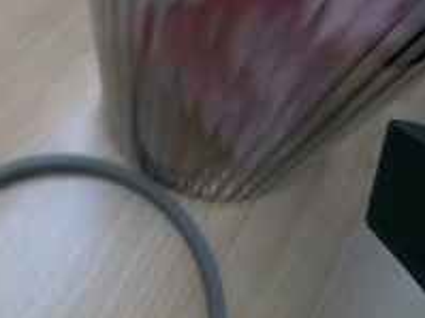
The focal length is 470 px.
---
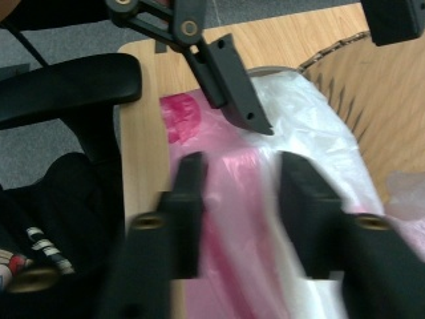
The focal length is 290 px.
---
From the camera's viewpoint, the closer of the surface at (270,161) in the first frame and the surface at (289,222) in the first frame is the surface at (270,161) in the first frame.
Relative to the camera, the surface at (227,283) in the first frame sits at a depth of 31.6 cm.
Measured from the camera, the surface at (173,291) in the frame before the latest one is 30.6 cm away.
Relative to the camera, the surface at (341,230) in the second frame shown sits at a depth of 7.5 cm.
